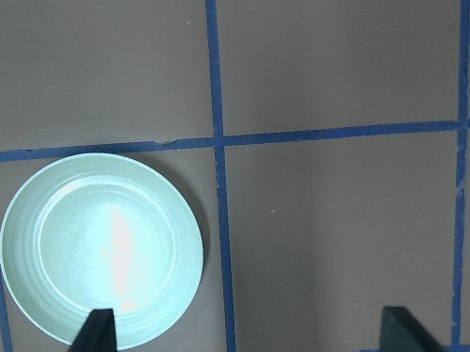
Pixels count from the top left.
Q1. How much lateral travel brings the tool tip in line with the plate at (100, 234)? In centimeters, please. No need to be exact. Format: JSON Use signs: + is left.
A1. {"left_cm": 13}

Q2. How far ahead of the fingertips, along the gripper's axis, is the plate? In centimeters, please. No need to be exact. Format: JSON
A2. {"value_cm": 28}

